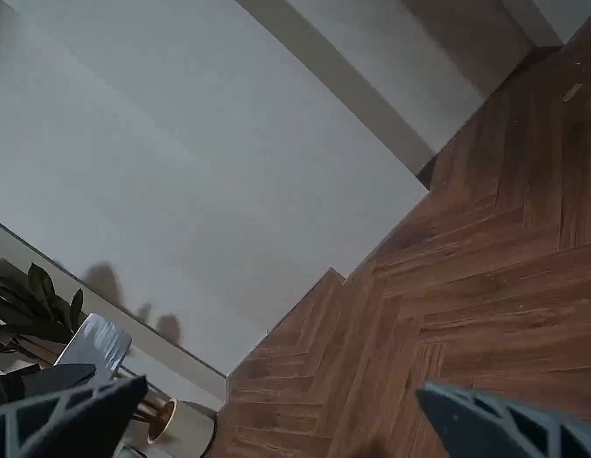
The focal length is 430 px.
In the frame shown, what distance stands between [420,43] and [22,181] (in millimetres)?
1724

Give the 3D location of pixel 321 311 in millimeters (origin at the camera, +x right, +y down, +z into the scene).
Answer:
(107, 339, 1736)

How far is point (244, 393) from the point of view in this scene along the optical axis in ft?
5.850

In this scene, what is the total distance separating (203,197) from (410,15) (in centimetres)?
111.1

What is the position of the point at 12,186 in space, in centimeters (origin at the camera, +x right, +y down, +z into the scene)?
(-117.5, -18.8, 167.0)

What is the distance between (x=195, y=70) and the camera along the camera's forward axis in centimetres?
147.0

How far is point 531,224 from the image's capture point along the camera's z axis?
3.727 feet

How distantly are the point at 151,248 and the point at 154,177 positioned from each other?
312 mm

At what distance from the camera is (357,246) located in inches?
68.25

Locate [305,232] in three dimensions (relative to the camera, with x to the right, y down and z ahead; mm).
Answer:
(40, 11, 1687)

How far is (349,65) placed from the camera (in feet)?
5.652

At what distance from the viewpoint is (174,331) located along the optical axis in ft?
6.400

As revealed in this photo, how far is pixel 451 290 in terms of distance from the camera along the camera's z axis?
3.973 ft

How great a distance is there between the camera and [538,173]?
4.091 feet

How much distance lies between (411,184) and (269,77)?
67.4 centimetres

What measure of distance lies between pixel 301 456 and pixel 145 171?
4.034ft

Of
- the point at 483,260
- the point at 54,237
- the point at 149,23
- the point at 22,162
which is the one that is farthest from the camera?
the point at 54,237

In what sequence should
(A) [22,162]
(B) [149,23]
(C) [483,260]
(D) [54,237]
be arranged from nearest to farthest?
1. (C) [483,260]
2. (B) [149,23]
3. (A) [22,162]
4. (D) [54,237]

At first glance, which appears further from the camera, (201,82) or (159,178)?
(159,178)

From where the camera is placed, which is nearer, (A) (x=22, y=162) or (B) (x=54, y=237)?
(A) (x=22, y=162)

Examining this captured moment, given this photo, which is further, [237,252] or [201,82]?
[237,252]

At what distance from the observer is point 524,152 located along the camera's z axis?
54.05 inches

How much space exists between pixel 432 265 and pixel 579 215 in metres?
0.462
